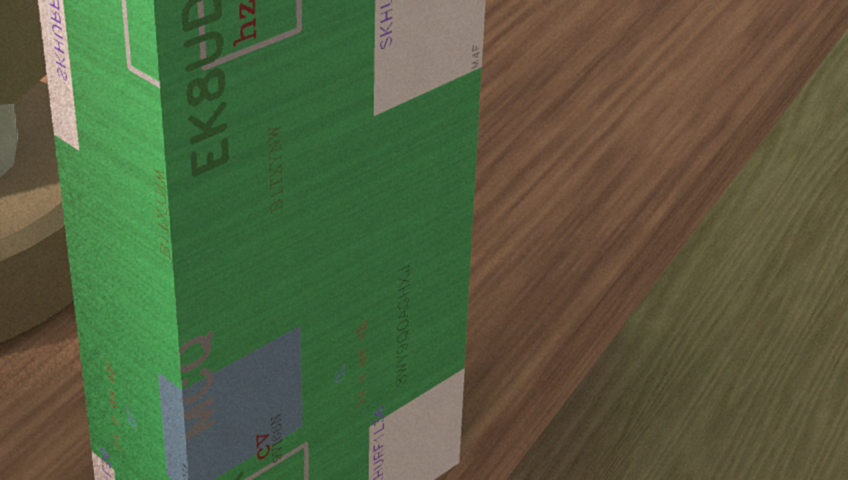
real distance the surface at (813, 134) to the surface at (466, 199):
83.7 inches
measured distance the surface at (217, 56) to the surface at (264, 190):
1.4 inches
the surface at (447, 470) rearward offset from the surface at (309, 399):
2.3 inches
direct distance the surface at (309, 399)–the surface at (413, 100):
2.9 inches
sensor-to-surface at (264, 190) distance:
12.5 inches
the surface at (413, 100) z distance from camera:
13.4 inches
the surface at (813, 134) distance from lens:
94.8 inches
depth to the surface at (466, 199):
14.5 inches
